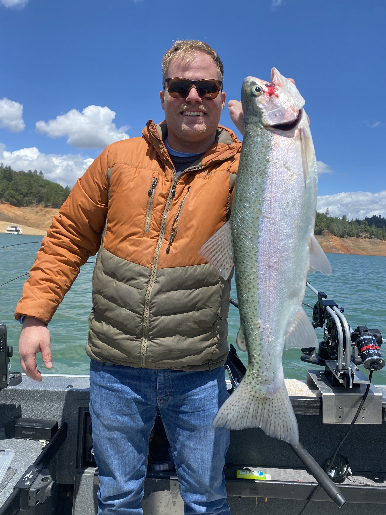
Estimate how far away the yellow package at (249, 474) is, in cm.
272.5
